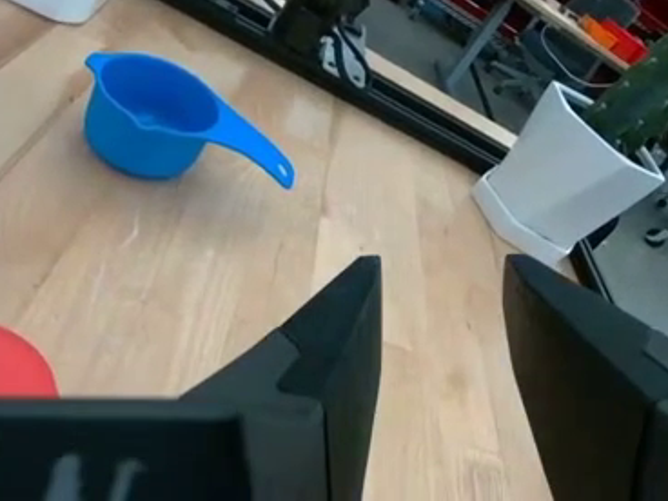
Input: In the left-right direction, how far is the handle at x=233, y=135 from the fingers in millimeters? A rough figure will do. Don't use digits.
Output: left one hundred seven millimetres
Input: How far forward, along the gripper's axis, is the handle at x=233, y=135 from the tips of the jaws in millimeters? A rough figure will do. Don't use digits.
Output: two hundred sixty-three millimetres
